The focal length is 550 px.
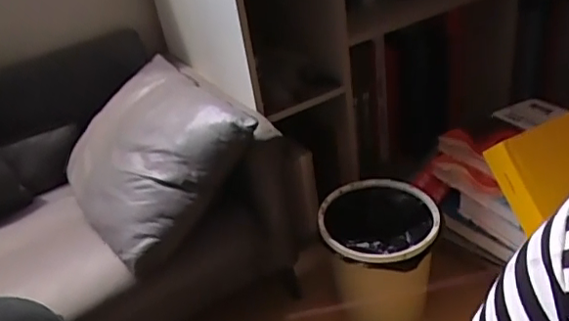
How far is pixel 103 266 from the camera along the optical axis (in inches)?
40.58

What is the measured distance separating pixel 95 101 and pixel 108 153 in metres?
0.538

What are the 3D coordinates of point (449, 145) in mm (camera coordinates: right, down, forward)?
(432, -40, 1433)

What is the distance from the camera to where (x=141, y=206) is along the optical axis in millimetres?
1021

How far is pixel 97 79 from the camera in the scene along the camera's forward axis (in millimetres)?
1543

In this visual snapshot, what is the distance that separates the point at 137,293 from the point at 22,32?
0.914 m

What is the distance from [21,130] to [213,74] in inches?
33.30

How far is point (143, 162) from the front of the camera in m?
1.051

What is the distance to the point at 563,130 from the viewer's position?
124.5 cm

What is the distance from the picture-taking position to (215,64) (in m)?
1.201

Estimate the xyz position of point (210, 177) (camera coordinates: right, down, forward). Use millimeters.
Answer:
(-139, 32, 1031)

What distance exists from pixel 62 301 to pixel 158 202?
251 millimetres

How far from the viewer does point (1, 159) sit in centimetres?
117.0

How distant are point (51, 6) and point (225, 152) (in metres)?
0.746

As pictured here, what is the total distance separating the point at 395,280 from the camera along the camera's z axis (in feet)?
3.700

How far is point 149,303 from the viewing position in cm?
102.6

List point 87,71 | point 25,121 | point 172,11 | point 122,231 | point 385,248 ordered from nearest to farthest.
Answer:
point 122,231
point 385,248
point 172,11
point 87,71
point 25,121

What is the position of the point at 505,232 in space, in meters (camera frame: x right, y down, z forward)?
(0.525, 0.170, 1.295)

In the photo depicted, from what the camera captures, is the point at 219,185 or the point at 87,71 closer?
the point at 219,185

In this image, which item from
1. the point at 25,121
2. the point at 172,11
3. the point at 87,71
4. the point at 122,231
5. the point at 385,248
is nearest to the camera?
the point at 122,231

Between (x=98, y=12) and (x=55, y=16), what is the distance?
16.6 centimetres

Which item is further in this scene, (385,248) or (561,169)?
(561,169)

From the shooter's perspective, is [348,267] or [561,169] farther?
[561,169]
